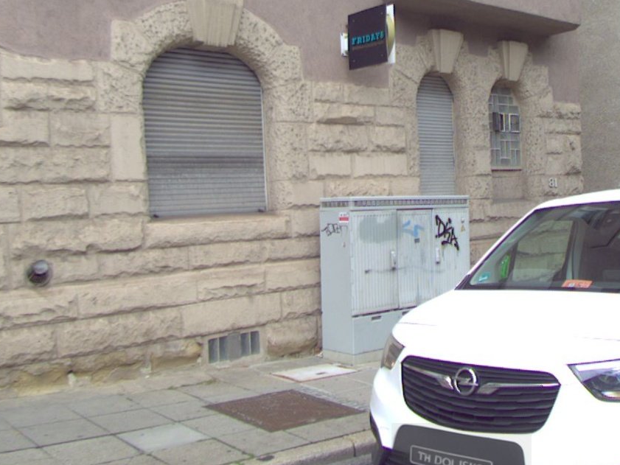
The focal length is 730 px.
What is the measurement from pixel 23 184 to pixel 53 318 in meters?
1.12

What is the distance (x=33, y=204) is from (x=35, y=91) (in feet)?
3.03

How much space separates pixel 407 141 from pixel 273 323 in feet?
9.58

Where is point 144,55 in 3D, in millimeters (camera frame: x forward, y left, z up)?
(6888, 1561, 1605)

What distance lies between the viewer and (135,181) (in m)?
6.82

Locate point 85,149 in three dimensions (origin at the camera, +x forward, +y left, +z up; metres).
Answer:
(6.53, 1.99, 0.72)

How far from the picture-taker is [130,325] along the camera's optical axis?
22.0 ft

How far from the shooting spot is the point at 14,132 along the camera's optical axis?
614 centimetres

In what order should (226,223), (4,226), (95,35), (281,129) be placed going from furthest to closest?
(281,129) → (226,223) → (95,35) → (4,226)

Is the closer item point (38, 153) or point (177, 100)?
point (38, 153)

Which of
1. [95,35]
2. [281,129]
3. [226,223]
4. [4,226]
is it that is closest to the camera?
[4,226]

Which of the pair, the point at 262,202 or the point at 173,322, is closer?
the point at 173,322

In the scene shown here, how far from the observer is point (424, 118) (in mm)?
9753

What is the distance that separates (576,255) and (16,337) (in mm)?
4452

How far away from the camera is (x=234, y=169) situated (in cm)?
786

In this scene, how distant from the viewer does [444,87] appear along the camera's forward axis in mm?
9988

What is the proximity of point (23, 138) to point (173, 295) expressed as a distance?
1917 mm

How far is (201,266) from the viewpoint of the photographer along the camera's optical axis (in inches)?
286

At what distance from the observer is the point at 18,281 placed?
616 centimetres

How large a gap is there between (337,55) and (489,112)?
9.34 ft

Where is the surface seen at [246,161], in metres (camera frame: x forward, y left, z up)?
(7.99, 0.69, 0.75)

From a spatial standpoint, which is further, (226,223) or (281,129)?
(281,129)

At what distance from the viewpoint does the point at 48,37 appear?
6.35 metres
